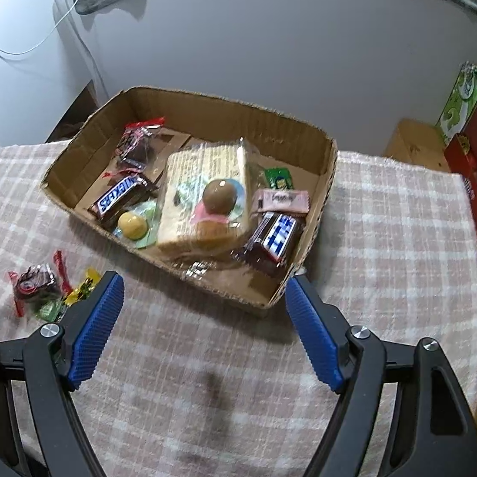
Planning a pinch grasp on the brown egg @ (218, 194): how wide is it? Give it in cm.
3 cm
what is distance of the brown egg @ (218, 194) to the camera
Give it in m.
0.20 m
